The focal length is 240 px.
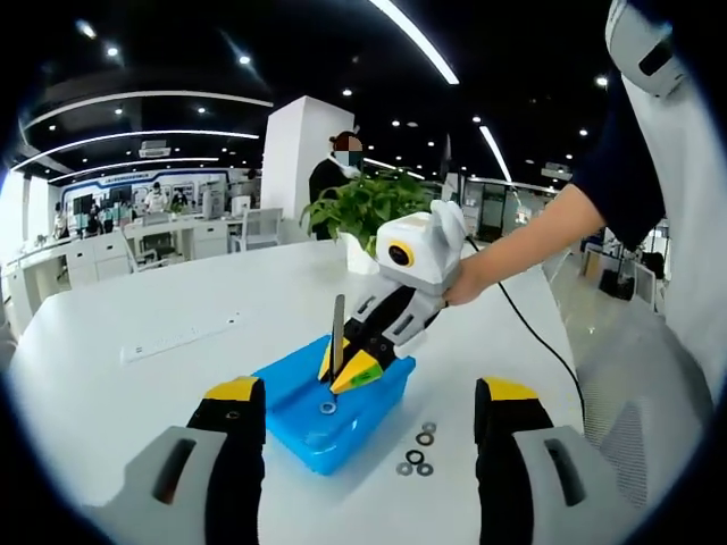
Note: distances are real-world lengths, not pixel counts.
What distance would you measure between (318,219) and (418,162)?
555.9 cm

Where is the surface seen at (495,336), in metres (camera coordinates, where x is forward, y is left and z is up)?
(0.412, -0.251, -0.125)

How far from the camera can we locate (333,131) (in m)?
3.201

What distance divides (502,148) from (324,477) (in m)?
5.525

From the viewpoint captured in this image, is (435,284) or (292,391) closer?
(435,284)

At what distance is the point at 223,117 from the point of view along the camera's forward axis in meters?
3.197

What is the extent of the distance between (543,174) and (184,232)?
22.494 feet

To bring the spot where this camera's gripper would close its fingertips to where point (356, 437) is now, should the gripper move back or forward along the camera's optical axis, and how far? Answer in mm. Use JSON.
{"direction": "forward", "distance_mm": 61}

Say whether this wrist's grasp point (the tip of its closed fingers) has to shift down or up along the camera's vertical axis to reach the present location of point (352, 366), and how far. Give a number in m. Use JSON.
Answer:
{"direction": "down", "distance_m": 0.021}

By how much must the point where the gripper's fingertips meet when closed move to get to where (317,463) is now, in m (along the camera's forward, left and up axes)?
(0.025, 0.043, -0.090)

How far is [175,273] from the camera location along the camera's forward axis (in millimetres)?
612

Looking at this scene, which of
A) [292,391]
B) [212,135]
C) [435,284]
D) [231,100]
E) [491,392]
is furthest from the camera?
[212,135]

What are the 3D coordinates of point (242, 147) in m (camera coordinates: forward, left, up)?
(4.648, 3.037, 3.050)

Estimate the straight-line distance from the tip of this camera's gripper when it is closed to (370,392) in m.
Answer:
0.177

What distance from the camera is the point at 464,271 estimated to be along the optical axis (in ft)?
0.819

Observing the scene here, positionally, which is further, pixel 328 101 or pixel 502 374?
pixel 328 101

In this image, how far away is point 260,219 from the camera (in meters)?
2.375

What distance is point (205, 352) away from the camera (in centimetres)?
29.5

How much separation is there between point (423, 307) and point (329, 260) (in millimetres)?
719

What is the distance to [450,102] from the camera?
289.1 centimetres

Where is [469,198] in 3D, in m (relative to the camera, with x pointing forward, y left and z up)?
(5.250, -2.461, 1.814)

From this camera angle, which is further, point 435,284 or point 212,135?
point 212,135

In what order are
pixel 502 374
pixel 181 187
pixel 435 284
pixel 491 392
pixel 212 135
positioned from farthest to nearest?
pixel 181 187 → pixel 212 135 → pixel 502 374 → pixel 435 284 → pixel 491 392

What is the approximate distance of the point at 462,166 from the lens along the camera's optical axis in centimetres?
512.4

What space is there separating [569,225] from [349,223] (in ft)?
1.730

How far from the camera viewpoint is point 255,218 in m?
2.327

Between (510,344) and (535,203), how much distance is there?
227.48 inches
